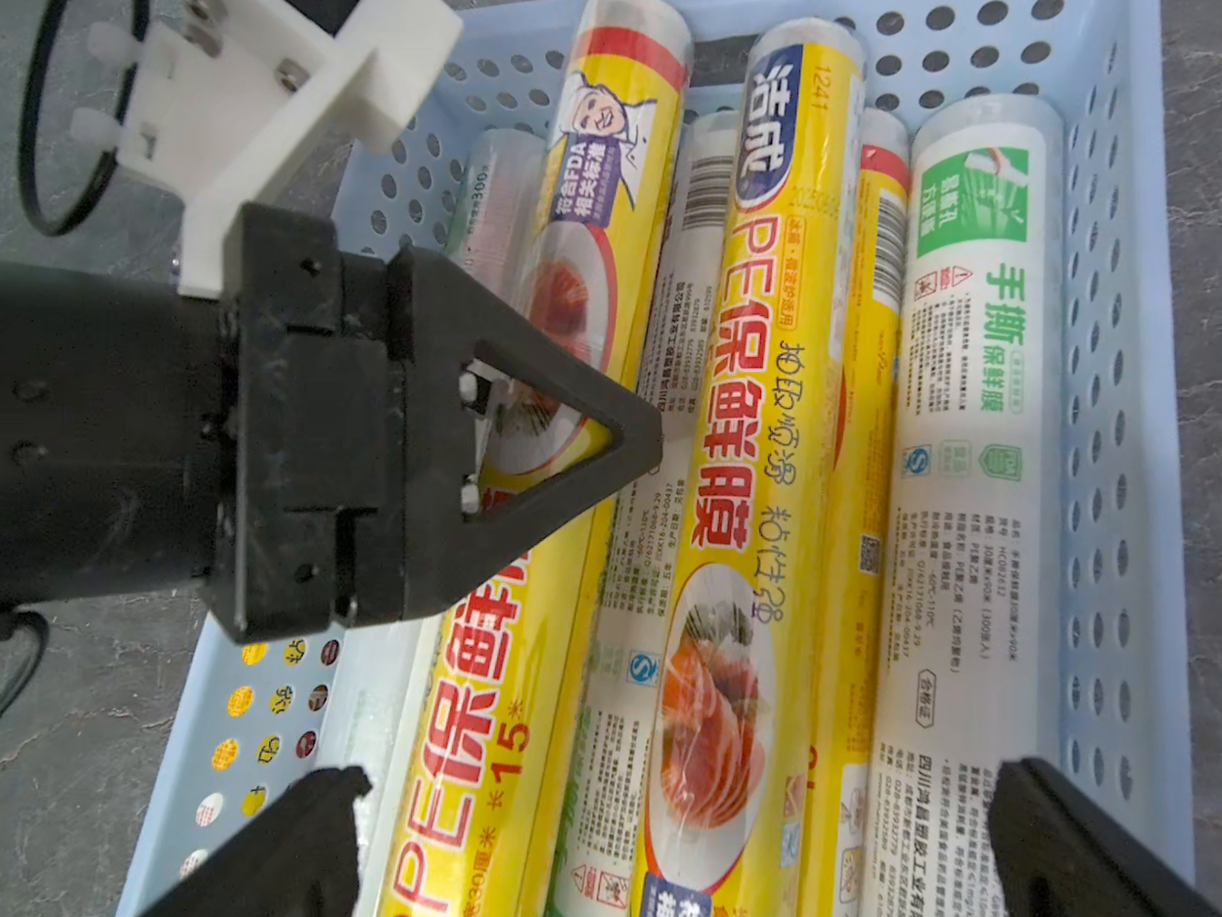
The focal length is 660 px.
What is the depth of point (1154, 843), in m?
0.128
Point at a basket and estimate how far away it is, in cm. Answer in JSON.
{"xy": [1026, 15], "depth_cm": 19.9}
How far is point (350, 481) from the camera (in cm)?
11.4
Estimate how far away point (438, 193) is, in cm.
28.0
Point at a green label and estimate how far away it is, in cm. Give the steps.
Position in the image: (973, 190)
Opposite edges: (973, 150), (973, 240)
Apparent span = 240 - 150 = 90 px
Real span: about 3.0 cm
Depth = focal length * real span / apparent span = 660 * 3.0 / 90 = 22.0 cm
